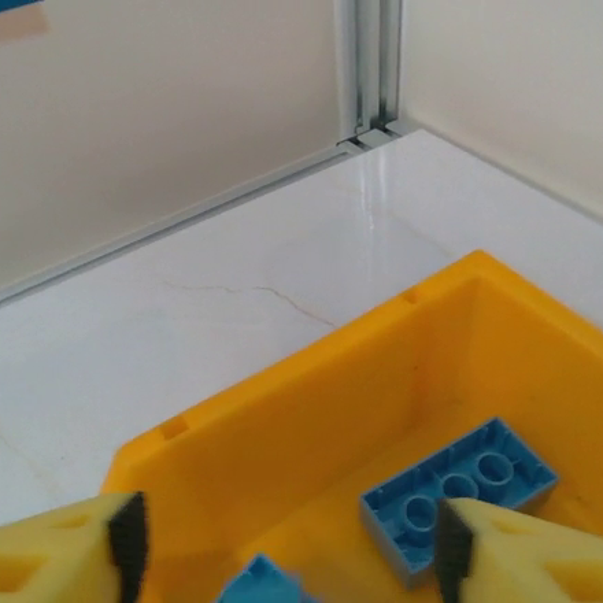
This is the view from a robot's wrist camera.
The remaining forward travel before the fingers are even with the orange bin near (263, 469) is 2.8 inches.
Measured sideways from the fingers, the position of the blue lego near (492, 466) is 2.9 inches right.
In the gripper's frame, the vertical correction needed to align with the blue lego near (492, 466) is 2.3 inches down.
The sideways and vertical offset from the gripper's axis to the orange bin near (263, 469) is 0.3 inches left and 2.0 inches down.
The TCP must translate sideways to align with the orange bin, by 0.3 inches left.
